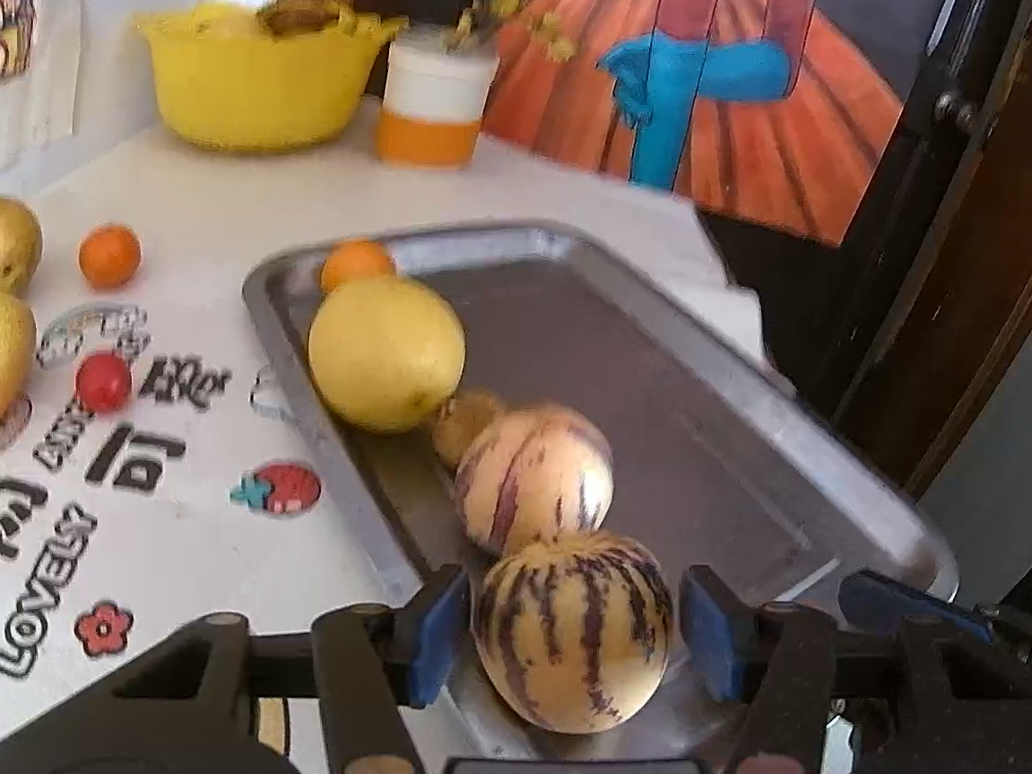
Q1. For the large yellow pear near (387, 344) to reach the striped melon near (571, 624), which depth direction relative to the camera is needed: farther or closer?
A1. closer

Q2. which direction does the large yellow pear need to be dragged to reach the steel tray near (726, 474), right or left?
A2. right

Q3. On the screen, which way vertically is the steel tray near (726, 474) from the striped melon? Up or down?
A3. up

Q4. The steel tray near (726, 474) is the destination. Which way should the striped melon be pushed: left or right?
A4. right

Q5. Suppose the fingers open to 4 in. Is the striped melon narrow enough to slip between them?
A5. Yes

